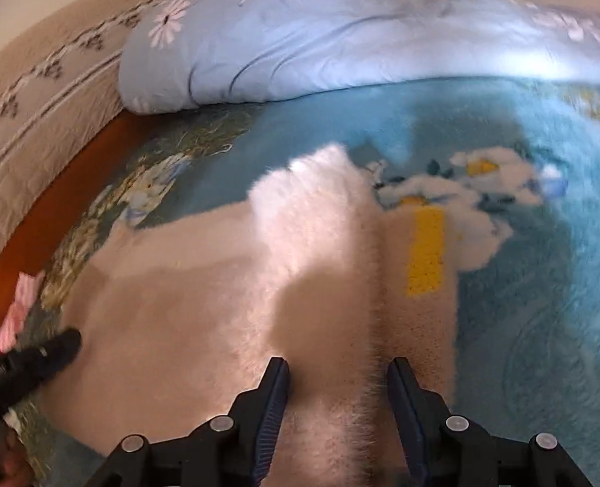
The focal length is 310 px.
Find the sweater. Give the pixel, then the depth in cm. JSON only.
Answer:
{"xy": [209, 293], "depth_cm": 18.4}

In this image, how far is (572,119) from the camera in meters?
0.213

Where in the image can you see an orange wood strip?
[54, 212]

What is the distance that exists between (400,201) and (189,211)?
254 mm

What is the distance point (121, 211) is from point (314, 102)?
1.268ft

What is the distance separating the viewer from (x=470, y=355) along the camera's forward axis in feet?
0.433

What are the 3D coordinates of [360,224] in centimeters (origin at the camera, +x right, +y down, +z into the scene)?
(2.9, -1.0, 14.9)

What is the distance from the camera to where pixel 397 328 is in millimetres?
117

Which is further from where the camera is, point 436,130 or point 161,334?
point 436,130

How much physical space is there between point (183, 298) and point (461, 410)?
0.176 m

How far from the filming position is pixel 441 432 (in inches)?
2.49

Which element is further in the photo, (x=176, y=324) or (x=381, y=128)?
(x=381, y=128)

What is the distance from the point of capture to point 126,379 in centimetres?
16.0

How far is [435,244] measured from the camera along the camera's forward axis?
0.444 ft

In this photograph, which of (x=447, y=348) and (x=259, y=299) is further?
(x=259, y=299)

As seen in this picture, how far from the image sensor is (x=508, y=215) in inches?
6.96

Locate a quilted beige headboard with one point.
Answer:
[4,132]

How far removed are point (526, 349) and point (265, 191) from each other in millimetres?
187

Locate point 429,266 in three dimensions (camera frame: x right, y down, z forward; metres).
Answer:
(0.058, 0.009, 0.129)

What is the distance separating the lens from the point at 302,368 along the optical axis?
0.117 meters
